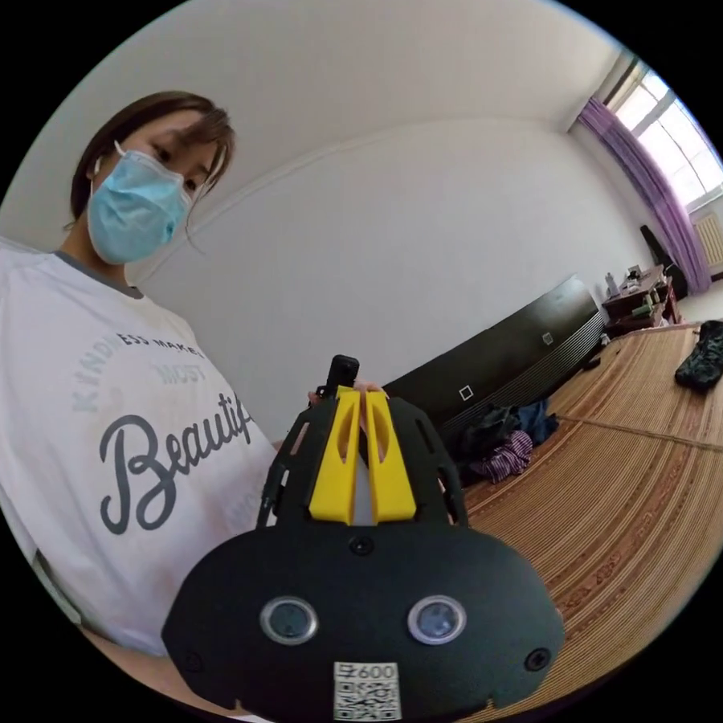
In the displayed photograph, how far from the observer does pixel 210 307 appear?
4.053 feet

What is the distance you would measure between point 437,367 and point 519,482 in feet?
2.145

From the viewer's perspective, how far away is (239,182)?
48.37 inches

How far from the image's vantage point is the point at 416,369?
1.115 m

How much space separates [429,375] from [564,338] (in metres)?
0.900

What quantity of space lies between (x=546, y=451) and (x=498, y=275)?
0.972m

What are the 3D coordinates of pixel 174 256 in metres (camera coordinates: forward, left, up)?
(1.276, 1.435, 0.812)

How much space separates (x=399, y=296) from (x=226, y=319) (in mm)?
1024

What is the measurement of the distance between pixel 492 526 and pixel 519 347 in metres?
0.927

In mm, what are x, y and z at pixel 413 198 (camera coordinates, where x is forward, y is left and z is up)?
(1169, -319, 1001)

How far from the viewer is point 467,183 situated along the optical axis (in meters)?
1.151

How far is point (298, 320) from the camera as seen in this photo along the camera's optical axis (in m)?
1.189

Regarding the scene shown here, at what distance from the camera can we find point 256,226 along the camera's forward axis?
123.0 centimetres

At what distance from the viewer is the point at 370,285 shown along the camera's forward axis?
1.168 m

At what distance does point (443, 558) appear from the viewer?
38mm

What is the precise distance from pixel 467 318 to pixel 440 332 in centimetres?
17.1

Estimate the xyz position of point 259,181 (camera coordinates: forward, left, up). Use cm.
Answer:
(122.3, 72.4, 128.4)

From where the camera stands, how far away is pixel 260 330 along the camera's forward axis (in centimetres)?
120.4
